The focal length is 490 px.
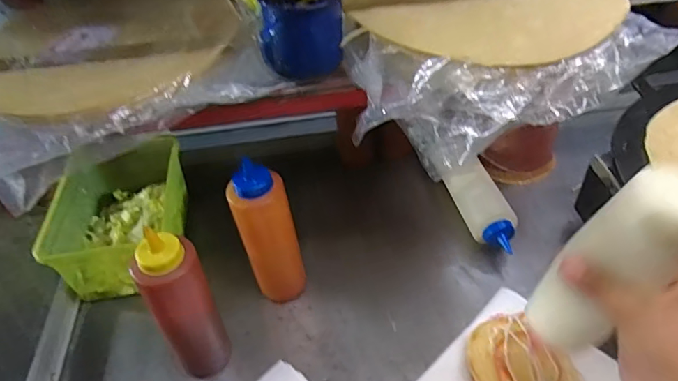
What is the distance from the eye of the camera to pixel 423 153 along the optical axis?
0.400 m

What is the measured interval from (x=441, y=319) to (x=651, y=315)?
27.1 centimetres

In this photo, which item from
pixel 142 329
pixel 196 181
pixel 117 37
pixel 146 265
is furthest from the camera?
pixel 196 181

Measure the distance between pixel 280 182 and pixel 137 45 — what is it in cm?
19.3

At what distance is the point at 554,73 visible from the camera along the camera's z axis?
0.402 metres

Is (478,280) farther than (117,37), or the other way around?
(478,280)

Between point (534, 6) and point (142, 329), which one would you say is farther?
point (142, 329)

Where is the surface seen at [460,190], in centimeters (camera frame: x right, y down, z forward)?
(16.9, 0.0, 68.3)

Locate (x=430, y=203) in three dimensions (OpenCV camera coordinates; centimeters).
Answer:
(13.8, 1.9, 74.1)

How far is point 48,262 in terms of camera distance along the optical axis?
22.70 inches

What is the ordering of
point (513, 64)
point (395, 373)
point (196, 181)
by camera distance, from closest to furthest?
point (513, 64) → point (395, 373) → point (196, 181)

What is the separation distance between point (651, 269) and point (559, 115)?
131mm

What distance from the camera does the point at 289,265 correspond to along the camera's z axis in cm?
59.2

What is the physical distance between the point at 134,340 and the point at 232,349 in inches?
5.08

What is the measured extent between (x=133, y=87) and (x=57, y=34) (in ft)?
0.550

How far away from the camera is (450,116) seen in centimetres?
39.9

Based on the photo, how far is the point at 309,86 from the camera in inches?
17.26

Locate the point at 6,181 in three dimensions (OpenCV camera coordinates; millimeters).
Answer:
(-291, -8, 431)

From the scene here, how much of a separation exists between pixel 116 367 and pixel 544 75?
21.77 inches

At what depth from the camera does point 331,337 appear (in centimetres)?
58.6

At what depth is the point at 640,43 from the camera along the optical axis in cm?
40.0

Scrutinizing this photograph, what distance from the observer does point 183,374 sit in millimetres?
561
